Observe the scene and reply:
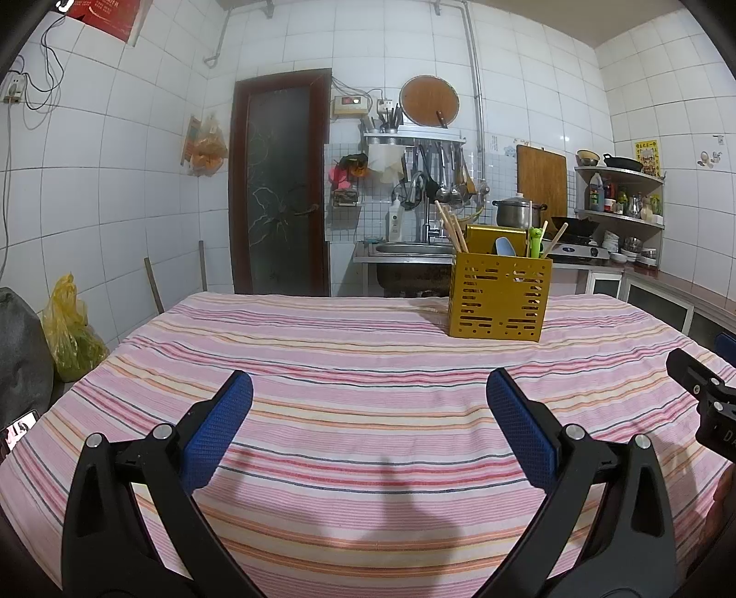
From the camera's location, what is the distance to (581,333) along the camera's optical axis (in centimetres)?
38.1

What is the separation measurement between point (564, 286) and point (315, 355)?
1397 millimetres

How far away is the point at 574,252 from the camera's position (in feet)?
3.864

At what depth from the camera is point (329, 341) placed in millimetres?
390

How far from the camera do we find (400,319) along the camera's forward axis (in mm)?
471

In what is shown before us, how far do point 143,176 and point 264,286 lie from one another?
1.050 m

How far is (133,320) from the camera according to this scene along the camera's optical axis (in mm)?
1012

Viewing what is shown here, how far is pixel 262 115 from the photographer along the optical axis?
57.68 inches

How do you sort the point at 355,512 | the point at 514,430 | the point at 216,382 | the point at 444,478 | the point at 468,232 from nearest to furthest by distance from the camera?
the point at 514,430 → the point at 355,512 → the point at 444,478 → the point at 216,382 → the point at 468,232

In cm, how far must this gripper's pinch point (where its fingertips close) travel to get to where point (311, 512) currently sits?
11.5

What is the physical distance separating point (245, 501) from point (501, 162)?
1935 mm

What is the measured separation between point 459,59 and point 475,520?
2155mm

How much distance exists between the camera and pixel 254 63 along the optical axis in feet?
4.357

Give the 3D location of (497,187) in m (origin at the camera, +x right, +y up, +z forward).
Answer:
(0.810, 0.658, 1.565)

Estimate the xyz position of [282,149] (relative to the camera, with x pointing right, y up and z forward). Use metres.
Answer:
(-0.528, 0.880, 1.534)

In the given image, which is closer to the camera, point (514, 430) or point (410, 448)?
point (514, 430)

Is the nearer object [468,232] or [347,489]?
[347,489]

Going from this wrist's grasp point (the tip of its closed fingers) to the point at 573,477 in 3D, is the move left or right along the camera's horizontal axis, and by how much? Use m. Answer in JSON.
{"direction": "right", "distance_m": 0.049}

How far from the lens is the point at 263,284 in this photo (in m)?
1.774

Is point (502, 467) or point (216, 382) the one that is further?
point (216, 382)

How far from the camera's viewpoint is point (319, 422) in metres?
0.233

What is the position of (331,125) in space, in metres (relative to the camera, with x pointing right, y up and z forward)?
(-0.216, 0.998, 1.480)

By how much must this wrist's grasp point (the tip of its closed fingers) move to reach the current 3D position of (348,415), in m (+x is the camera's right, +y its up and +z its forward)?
(-0.018, -0.079, 0.115)

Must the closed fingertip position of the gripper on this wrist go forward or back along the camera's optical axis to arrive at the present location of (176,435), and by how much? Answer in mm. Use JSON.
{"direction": "back", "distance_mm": 71}

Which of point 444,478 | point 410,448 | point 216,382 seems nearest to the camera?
point 444,478

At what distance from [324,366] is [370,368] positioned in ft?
0.183

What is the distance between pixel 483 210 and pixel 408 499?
1720mm
